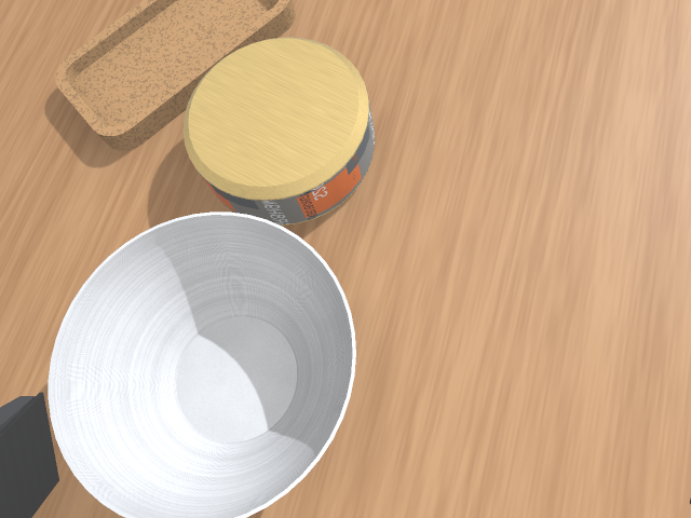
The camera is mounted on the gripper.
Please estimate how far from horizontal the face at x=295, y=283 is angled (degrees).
55

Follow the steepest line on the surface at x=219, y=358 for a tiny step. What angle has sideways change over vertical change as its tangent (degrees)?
90

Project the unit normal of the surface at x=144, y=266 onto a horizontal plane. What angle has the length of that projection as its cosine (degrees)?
27

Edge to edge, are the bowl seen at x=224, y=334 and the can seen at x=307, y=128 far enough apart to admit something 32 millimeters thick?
No.

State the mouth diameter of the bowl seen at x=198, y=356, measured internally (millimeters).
111

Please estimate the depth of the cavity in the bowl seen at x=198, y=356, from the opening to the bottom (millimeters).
44

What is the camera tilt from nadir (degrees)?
22

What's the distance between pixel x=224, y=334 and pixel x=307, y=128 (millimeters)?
96

